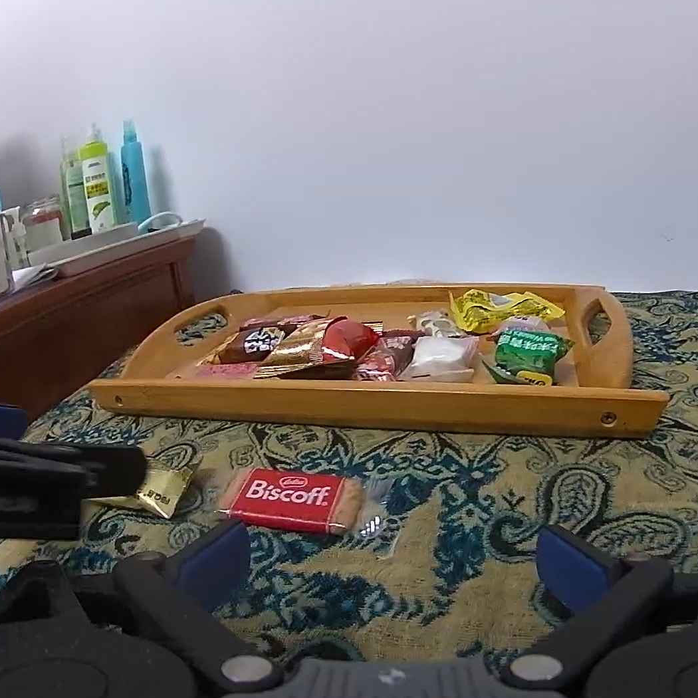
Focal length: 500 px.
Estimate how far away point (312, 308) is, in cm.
50.4
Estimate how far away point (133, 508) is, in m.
0.224
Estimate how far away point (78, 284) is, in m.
0.460
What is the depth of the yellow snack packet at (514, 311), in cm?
40.7
